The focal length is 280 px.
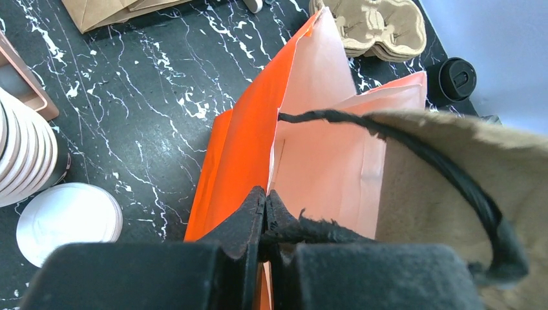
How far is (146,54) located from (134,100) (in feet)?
0.211

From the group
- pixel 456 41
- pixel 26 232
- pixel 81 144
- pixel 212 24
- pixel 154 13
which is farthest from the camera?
pixel 456 41

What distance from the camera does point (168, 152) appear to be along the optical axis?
36.7cm

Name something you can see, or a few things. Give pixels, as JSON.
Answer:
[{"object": "black handle cord", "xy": [329, 115]}]

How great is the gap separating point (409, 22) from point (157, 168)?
0.479 metres

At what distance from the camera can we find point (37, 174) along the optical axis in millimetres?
207

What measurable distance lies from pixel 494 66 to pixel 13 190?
801 mm

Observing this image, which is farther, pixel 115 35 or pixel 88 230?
pixel 115 35

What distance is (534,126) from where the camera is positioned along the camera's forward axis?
604 millimetres

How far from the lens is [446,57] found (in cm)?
60.3

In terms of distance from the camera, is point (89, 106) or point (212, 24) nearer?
point (89, 106)

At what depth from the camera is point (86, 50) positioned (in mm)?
339

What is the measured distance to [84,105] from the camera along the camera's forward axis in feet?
1.092

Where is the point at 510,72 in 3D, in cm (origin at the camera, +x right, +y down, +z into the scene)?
(50.3, -17.9, 57.5)

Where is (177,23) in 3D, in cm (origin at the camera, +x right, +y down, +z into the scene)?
(-12.7, -18.6, 38.4)

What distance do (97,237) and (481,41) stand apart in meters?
0.768

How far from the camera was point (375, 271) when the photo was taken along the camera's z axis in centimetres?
3.1

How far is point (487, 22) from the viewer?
0.557 meters
